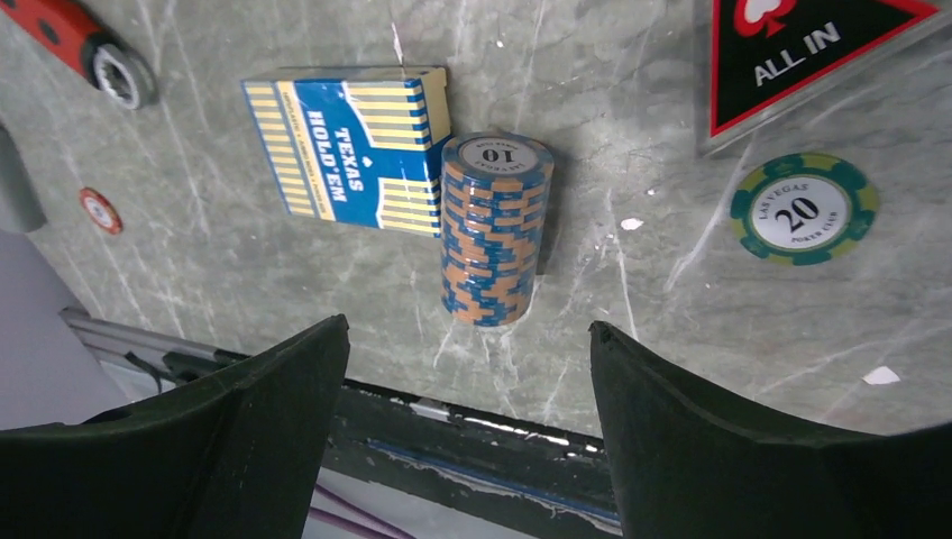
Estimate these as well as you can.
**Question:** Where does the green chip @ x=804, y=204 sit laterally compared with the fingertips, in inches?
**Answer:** It's 4.2 in to the right.

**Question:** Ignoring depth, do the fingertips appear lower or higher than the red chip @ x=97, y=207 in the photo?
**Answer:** The fingertips are lower in the photo.

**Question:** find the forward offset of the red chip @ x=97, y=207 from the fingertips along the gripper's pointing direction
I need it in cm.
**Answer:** Around 19.3 cm forward.

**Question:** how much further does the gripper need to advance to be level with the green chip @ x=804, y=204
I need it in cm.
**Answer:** 3.3 cm from the fingertips.

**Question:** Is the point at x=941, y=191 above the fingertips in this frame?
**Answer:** Yes.

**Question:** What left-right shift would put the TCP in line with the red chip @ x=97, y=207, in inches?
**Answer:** Roughly 11.6 in to the left.

